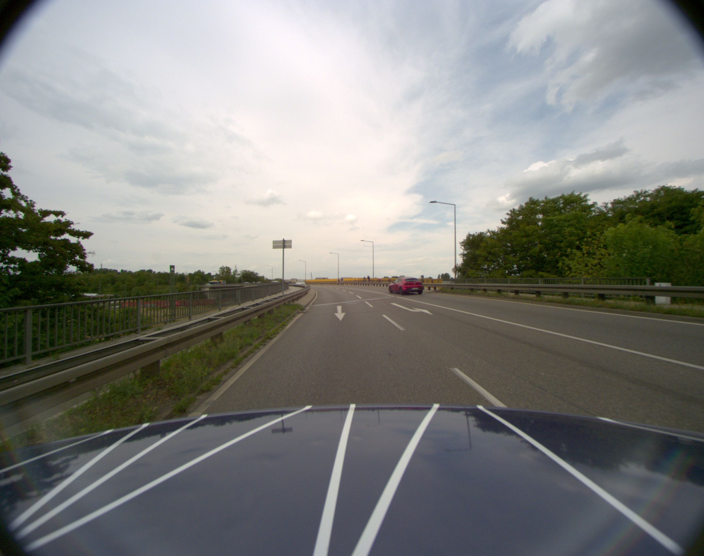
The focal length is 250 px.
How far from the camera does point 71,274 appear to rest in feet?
29.7

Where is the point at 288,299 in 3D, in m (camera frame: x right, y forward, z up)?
(-3.24, 12.23, -0.93)

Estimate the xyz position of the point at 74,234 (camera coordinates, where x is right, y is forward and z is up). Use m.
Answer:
(-8.01, 7.11, 1.34)

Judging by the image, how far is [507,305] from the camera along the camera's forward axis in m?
9.94

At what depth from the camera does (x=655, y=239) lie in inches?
414

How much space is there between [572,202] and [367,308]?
25.1 meters

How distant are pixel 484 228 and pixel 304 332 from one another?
965 inches

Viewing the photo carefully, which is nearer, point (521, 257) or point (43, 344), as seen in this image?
point (43, 344)

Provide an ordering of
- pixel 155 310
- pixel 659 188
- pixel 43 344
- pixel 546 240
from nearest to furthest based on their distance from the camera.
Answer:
pixel 43 344 < pixel 155 310 < pixel 546 240 < pixel 659 188

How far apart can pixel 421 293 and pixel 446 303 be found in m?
5.98

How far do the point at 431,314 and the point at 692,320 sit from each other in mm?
6241

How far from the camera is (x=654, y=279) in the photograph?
10.3 metres

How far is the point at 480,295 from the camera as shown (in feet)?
46.8

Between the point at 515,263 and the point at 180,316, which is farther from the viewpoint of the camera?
the point at 515,263

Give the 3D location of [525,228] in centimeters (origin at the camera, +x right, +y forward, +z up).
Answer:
(1445, 2072, 440)

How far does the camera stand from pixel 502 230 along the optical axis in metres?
21.8

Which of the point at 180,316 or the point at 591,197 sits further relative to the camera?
the point at 591,197

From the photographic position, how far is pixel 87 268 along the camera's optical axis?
922cm

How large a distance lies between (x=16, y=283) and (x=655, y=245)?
21.9 m

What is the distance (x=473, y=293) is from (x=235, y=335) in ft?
45.5

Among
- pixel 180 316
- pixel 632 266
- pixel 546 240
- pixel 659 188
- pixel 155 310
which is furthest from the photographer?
pixel 659 188

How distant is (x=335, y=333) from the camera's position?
7605 mm

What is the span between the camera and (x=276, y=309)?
394 inches
